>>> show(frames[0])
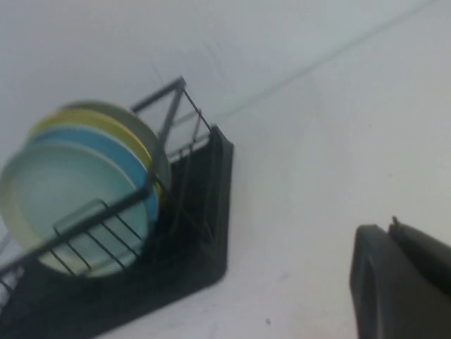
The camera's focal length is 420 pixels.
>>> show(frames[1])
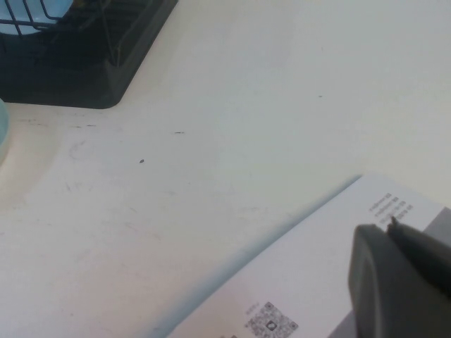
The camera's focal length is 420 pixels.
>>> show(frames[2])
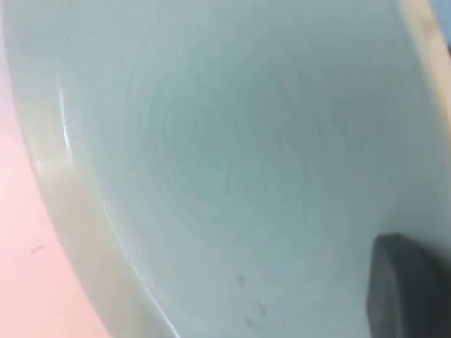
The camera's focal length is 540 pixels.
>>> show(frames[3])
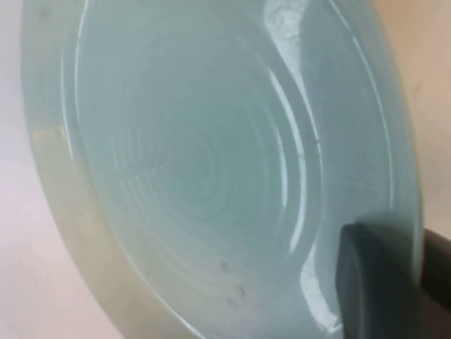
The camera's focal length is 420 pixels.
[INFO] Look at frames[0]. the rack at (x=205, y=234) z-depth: 46.8cm
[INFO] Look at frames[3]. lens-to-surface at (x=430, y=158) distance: 15.2cm
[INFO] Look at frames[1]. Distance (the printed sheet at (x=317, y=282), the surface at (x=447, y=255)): 16.0cm
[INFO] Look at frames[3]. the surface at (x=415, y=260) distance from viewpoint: 10.7cm
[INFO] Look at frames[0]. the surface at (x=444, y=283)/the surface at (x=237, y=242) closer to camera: The surface at (x=444, y=283)
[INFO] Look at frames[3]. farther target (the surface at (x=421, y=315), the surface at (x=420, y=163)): The surface at (x=420, y=163)
